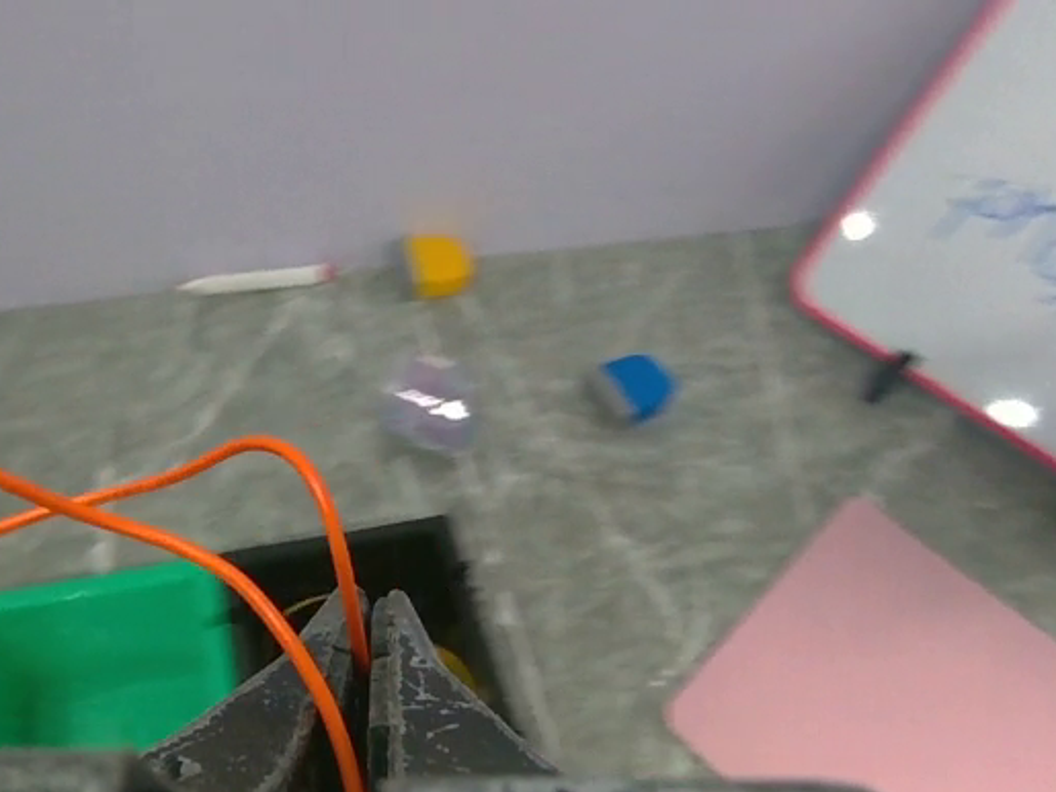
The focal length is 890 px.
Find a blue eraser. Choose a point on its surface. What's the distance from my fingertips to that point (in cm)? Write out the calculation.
Where the fingertips would meet: pixel (373, 602), depth ≈ 14.9 cm
Blue eraser: pixel (632, 384), depth ≈ 58.2 cm
Forward = object depth - fingertip depth = 58.2 - 14.9 = 43.3 cm
Right of the fingertips ≈ 15.2 cm
Down from the fingertips ≈ -9.2 cm
Total distance = √(forward² + right² + down²) = √(43.3² + 15.2² + (-9.2)²) = 46.8 cm
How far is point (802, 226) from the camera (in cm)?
71.2
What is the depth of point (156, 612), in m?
0.44
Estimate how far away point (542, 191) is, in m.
0.63
